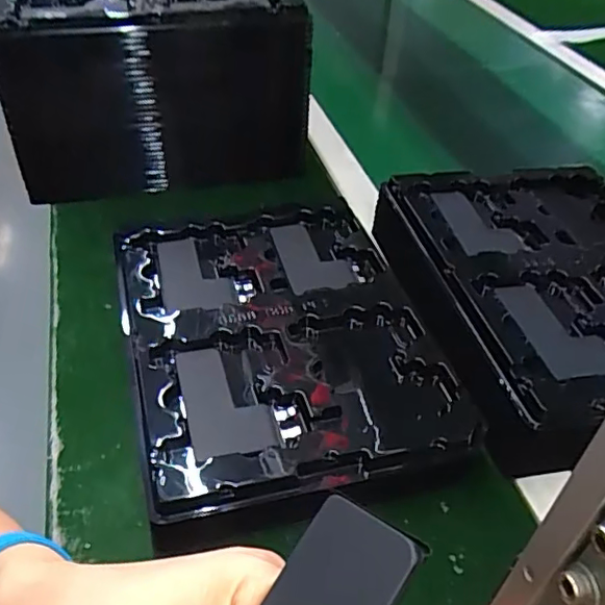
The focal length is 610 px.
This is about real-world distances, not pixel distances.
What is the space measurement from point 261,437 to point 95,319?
0.225 metres

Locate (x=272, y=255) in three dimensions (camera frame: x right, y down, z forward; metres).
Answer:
(-0.026, -0.038, 0.520)

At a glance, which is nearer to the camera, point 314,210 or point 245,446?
point 245,446

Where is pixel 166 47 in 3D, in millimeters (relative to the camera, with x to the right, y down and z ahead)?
(-149, -275, 691)

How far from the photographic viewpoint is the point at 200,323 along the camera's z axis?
0.457 m

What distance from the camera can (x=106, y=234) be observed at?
57.3cm

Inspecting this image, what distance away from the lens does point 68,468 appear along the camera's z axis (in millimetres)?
396

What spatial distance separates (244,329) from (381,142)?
635 mm

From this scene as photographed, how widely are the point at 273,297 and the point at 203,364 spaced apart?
0.086 meters

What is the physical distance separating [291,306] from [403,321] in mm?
84

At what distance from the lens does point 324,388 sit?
0.403m

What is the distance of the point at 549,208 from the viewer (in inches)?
22.35

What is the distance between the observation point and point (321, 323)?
0.460 meters

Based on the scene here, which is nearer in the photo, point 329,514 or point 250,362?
point 329,514

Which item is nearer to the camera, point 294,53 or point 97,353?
point 97,353

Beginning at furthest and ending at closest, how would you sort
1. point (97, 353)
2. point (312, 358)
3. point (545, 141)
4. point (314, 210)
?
1. point (545, 141)
2. point (314, 210)
3. point (97, 353)
4. point (312, 358)

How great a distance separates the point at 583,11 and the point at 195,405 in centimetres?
116.2

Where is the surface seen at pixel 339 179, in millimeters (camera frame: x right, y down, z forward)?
(43, -142, 738)

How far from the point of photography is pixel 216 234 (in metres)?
0.542

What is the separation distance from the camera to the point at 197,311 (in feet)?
1.533

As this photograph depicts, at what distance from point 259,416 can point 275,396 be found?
1.8cm

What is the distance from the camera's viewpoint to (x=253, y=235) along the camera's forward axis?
544mm

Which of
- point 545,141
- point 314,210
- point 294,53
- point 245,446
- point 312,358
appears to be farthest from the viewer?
point 545,141
